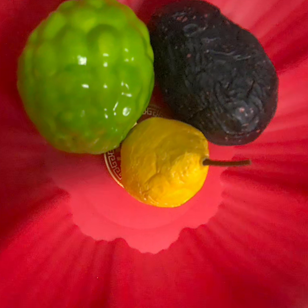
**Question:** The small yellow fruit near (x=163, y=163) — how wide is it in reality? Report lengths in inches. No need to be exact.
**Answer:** ~2 in

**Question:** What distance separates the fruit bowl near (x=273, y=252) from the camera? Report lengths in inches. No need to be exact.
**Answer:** ~7 in

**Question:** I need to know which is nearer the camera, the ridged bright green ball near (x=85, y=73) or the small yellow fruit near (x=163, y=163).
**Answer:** the ridged bright green ball

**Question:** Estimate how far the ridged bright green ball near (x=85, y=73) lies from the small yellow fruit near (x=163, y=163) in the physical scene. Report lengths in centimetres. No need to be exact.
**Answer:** ~6 cm

